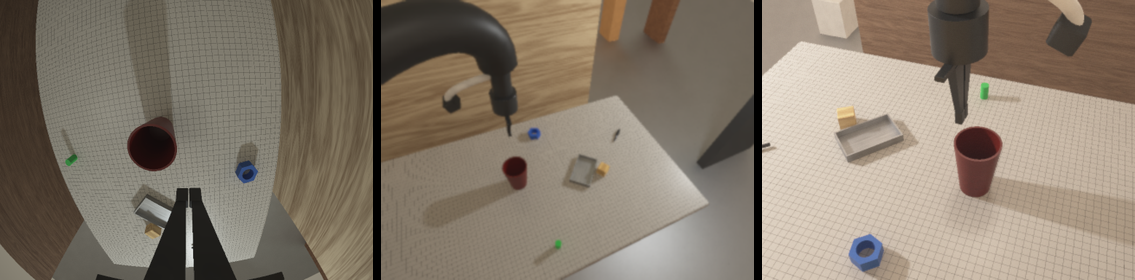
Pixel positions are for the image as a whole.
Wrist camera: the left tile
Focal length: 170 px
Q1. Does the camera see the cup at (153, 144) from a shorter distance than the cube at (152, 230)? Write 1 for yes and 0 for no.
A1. 1

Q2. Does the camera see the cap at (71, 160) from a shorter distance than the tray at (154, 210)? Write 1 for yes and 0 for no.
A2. 1

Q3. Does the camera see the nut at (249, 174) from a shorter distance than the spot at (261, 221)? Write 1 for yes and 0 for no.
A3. 1

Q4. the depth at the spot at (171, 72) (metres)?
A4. approx. 0.270 metres

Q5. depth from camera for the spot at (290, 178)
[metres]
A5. approx. 0.624 metres

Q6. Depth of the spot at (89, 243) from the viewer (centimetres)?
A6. approx. 173.7 centimetres

